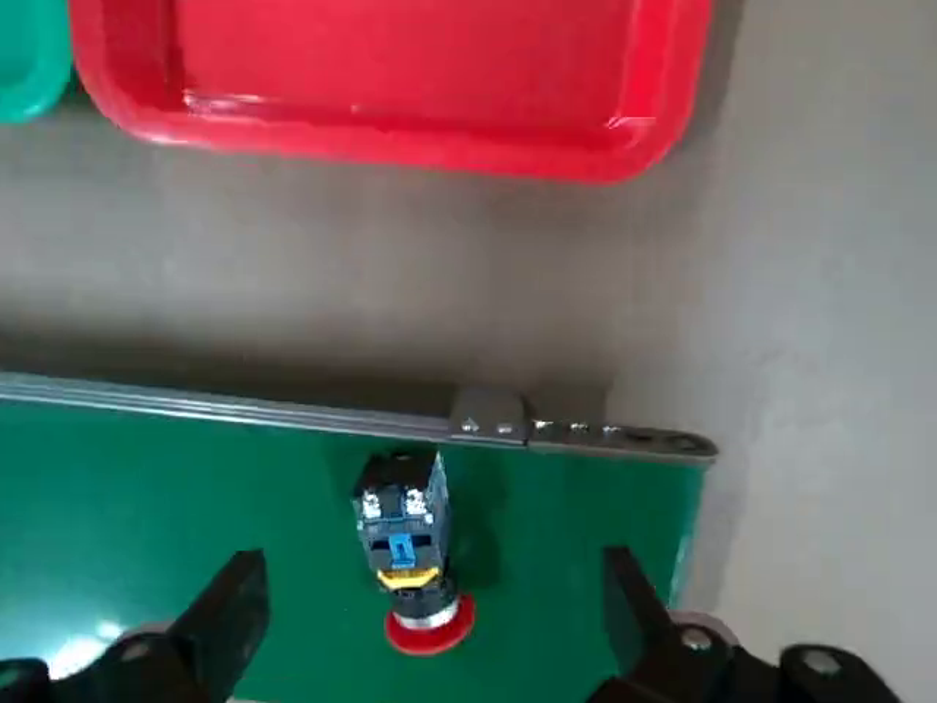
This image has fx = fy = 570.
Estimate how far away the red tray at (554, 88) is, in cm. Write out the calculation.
Physical size ≈ 25.6 cm
Opposite edges: (90, 90), (693, 90)
Size in the image = 693 - 90 = 603 px
Depth = focal length · physical size / size in the image = 570 · 25.6 / 603 = 24.2 cm
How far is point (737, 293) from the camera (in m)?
0.284
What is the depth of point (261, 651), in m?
0.274
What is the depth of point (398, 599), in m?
0.226
